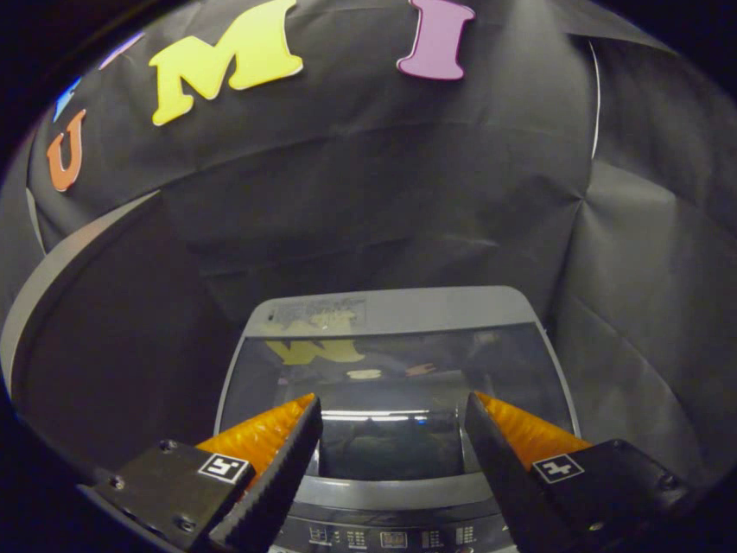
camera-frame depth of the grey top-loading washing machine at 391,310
299 millimetres.

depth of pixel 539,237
526 millimetres.

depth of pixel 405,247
697 millimetres.

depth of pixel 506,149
464 millimetres.

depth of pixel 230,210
570 millimetres.

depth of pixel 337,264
722 millimetres.

